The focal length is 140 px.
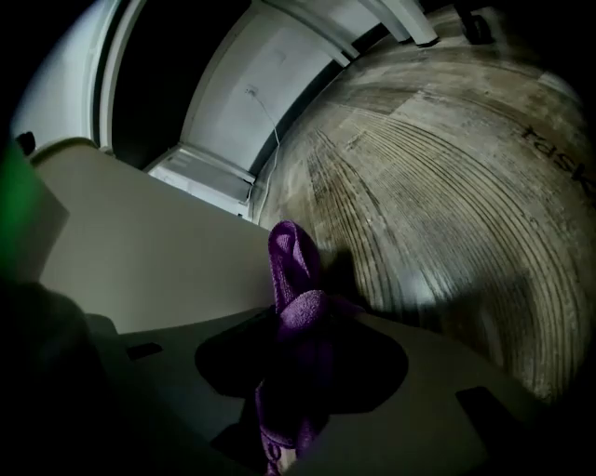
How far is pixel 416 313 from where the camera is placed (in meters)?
0.078

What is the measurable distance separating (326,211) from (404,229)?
12.0 centimetres

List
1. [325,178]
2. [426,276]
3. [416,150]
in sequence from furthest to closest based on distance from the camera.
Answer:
[325,178] → [416,150] → [426,276]

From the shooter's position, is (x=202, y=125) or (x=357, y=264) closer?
(x=357, y=264)

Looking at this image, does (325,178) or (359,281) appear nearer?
(359,281)

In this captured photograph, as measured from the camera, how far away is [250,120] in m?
0.794

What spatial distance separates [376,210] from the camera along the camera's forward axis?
5.46 inches

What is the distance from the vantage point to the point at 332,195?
0.211 metres

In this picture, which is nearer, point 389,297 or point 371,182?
point 389,297

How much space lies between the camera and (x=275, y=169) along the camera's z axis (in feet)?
2.135

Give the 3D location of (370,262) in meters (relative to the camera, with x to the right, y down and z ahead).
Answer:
(0.066, 0.021, 0.126)

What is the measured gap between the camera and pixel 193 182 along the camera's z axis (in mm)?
800

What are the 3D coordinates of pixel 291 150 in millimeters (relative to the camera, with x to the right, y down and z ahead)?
(-38, -391, 549)

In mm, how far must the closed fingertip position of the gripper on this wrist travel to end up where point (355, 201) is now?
142

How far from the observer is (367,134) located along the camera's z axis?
190 millimetres

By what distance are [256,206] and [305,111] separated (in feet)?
2.435

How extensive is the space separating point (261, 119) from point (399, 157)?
1.091 m

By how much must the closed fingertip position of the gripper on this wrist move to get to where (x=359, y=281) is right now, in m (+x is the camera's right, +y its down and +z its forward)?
(0.064, -0.013, 0.021)

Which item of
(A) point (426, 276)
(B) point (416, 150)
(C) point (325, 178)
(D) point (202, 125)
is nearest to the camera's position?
(A) point (426, 276)

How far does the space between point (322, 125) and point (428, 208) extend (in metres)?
0.441

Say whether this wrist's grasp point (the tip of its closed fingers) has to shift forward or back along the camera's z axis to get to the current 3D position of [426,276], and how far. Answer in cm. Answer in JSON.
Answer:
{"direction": "back", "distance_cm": 2.5}

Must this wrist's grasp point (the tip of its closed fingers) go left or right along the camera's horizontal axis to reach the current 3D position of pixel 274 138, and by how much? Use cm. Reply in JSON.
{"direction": "left", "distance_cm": 19.4}

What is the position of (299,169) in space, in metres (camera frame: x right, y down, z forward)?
(-0.004, -0.201, 0.376)

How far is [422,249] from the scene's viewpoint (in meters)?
0.091

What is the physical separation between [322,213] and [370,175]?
0.088 m

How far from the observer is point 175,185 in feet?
2.569

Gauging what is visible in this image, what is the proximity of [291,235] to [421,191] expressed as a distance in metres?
0.126
